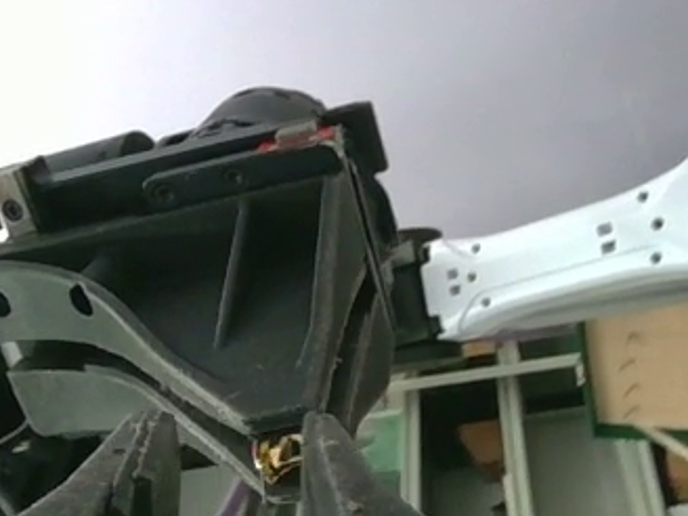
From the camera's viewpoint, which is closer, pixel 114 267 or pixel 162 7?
pixel 114 267

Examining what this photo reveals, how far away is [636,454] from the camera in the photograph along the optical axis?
2.556 meters

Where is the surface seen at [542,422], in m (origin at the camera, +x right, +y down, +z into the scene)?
(0.630, 0.532, 2.955)

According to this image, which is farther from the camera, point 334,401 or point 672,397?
point 672,397

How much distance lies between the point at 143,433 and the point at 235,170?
108 millimetres

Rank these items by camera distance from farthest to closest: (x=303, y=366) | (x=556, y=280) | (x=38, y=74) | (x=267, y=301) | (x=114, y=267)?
1. (x=38, y=74)
2. (x=556, y=280)
3. (x=114, y=267)
4. (x=267, y=301)
5. (x=303, y=366)

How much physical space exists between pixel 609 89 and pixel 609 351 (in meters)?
0.319

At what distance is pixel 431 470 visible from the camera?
2.833 meters

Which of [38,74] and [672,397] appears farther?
[672,397]

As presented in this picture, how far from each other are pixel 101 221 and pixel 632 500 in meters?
2.570

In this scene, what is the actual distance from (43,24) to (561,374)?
7.838 ft

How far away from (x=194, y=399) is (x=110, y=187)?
88 millimetres

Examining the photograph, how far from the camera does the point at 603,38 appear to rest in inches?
29.60

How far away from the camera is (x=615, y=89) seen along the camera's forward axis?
777 millimetres

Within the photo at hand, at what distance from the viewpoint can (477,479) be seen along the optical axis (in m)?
2.762

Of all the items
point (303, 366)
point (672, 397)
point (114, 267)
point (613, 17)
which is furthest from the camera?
point (672, 397)

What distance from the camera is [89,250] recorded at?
0.222 metres

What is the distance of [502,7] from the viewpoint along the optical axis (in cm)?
74.2

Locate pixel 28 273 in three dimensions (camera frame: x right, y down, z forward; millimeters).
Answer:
(-77, 4, 217)

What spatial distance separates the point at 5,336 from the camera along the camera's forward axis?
0.231 metres

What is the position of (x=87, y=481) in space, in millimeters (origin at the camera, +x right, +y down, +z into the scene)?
(-30, 26, 103)

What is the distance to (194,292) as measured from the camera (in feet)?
0.680

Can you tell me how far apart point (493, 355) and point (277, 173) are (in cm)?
259.3
